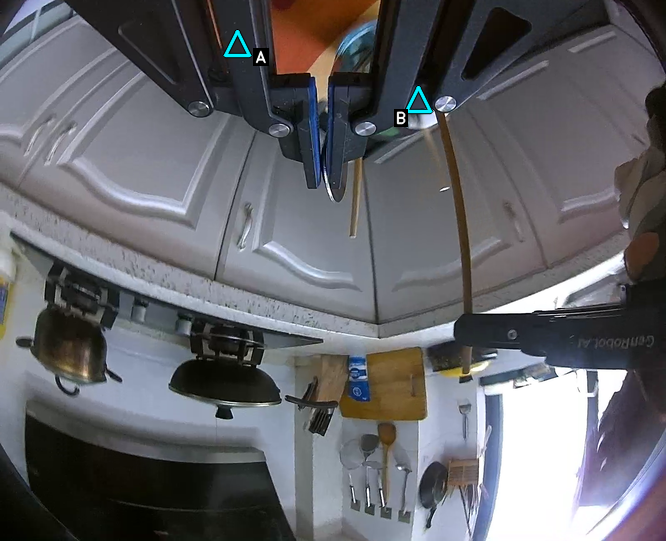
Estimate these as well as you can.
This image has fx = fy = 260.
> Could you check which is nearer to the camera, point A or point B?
Point A
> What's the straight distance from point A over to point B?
5.5 centimetres
